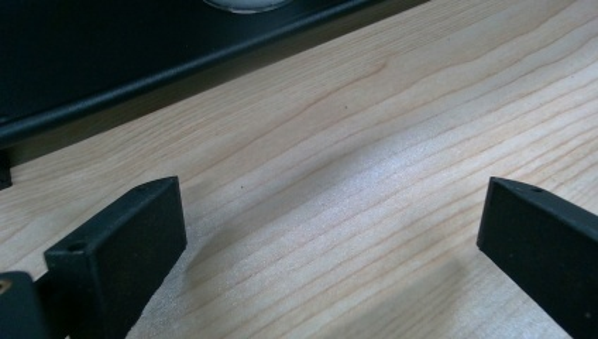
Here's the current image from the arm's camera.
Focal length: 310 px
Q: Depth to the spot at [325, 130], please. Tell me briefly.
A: Roughly 147 mm.
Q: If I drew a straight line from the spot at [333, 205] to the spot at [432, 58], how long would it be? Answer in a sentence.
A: I'd say 104 mm.
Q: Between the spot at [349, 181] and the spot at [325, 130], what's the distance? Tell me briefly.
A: approx 28 mm
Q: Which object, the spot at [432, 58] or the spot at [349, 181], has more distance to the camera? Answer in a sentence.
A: I think the spot at [432, 58].
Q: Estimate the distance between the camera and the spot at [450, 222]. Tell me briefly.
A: Maybe 130 mm.
